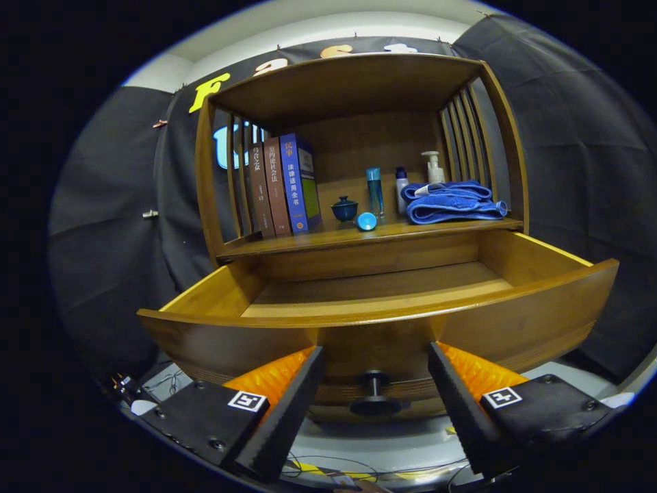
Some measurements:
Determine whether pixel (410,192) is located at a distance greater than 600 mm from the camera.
Nope.

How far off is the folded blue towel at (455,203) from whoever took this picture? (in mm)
Approx. 319 mm.

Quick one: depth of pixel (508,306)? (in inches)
Approx. 4.0 in.

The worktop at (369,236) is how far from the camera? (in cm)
Approx. 32.6 cm.

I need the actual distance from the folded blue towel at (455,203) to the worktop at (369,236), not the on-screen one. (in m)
Approx. 0.159 m.

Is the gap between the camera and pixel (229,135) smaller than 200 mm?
Nope.

